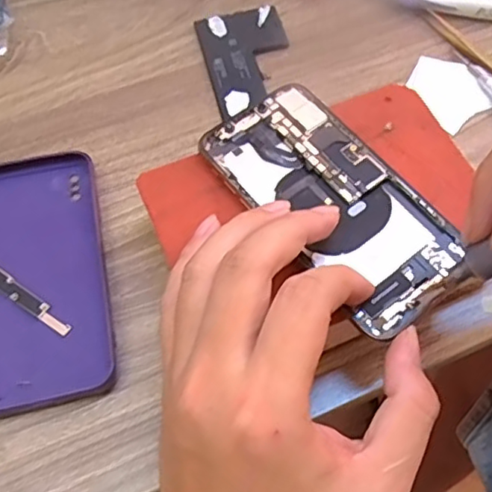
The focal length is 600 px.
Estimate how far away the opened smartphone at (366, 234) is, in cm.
29.5
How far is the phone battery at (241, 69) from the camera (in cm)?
39.4
